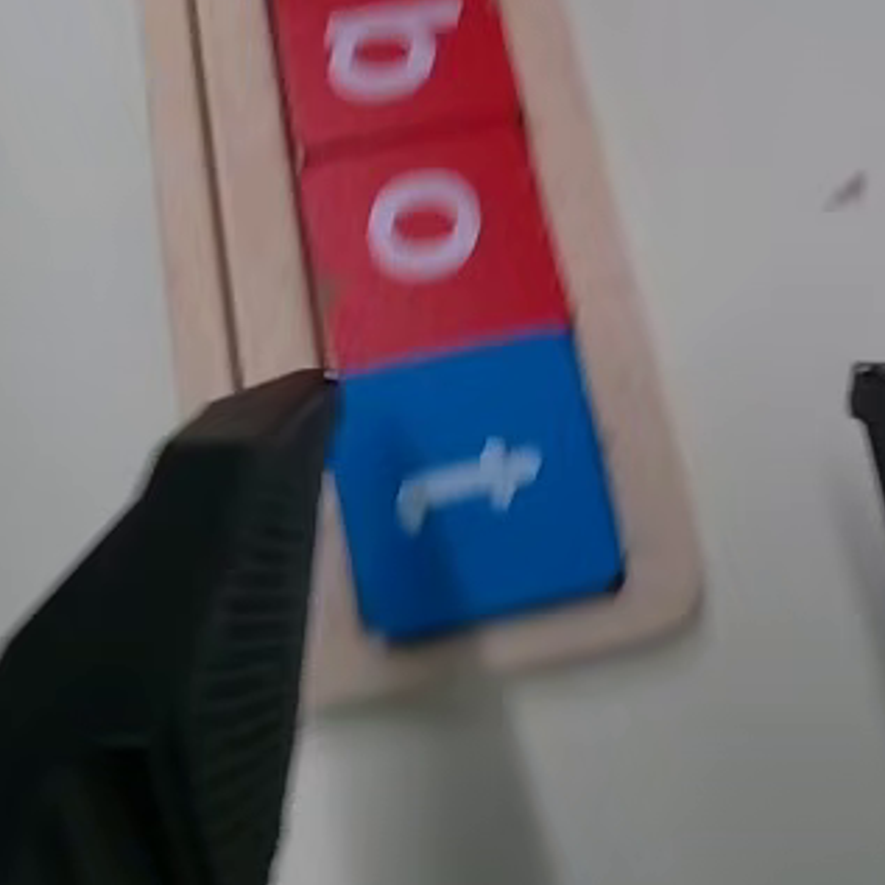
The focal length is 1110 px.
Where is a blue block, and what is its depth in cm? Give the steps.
Position in the image: (467, 456)
Endpoints: (439, 354), (499, 616)
Size in the image = sqrt((499 - 439)**2 + (616 - 354)**2) = 269 px
True size ~ 3.1 cm
Depth = focal length * true size / size in the image = 1110 * 3.1 / 269 = 12.8 cm
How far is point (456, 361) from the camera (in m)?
0.131
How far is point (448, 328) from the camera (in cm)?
13.2
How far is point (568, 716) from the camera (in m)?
0.126
